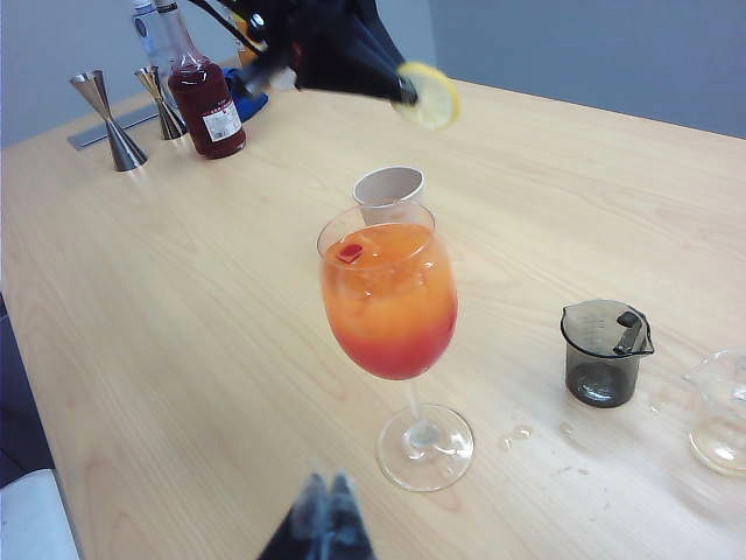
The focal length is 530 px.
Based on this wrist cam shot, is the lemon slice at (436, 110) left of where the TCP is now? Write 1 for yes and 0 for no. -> 0
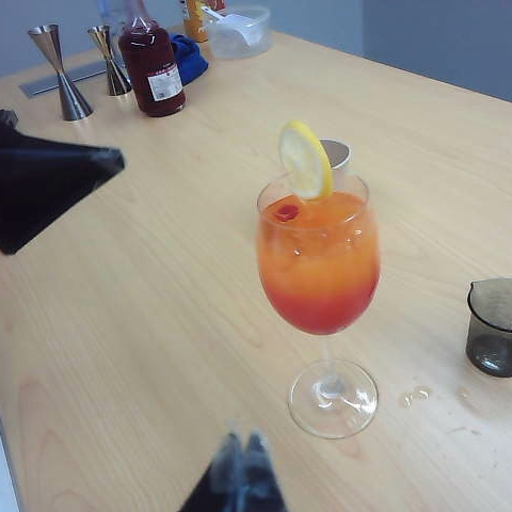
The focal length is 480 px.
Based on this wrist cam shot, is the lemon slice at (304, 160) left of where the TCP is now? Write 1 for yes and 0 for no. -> 0
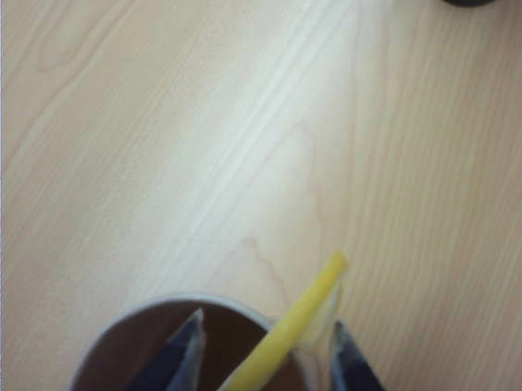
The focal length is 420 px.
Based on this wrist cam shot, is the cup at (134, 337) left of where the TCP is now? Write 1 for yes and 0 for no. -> 1
